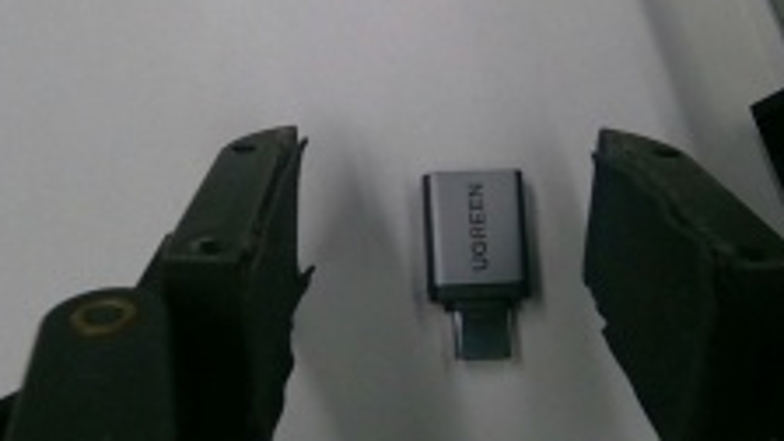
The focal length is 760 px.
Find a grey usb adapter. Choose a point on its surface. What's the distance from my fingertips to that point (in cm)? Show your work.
Where the fingertips would meet: at (430, 173), depth ≈ 11.2 cm
Grey usb adapter: at (470, 197), depth ≈ 10.8 cm
Ahead = object depth − fingertip depth = 10.8 − 11.2 = -0.4 cm
Right of the fingertips ≈ 0.5 cm
Down from the fingertips ≈ 0.3 cm
Distance = √(ahead² + right² + down²) = √((-0.4)² + 0.5² + 0.3²) = 0.7 cm
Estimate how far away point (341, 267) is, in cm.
11.3
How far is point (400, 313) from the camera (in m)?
0.112
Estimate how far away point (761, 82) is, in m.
0.118
